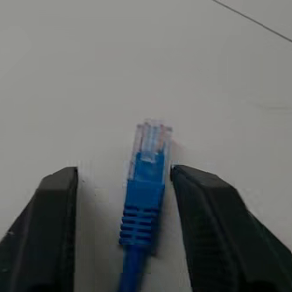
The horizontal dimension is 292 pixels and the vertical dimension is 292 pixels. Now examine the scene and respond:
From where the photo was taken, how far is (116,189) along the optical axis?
104 mm

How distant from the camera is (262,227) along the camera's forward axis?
7.2cm

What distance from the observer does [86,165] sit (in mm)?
107

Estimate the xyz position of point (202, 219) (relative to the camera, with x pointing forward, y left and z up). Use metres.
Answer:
(0.075, -0.012, -0.015)

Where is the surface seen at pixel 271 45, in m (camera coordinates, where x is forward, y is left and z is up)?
(0.165, -0.055, 0.045)

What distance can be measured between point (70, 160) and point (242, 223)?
0.056 m

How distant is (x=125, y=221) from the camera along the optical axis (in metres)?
0.095

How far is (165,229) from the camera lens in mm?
101

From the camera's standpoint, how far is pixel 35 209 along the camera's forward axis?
2.71 inches

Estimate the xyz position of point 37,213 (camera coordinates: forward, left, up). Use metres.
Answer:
(0.068, 0.022, -0.014)

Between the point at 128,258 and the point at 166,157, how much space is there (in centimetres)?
3.3

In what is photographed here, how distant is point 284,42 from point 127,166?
105mm

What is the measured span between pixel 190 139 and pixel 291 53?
7.7 centimetres

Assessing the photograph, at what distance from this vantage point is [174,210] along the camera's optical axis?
0.104 m

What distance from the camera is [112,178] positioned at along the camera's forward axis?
0.347ft

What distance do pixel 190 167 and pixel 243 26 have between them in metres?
0.096

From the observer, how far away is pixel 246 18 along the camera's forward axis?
6.94 inches
